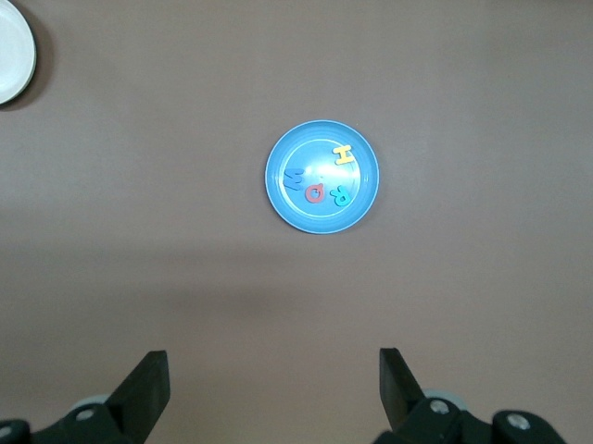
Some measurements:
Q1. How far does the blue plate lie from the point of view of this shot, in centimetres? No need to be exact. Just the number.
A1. 64

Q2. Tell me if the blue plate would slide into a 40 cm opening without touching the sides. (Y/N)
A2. Y

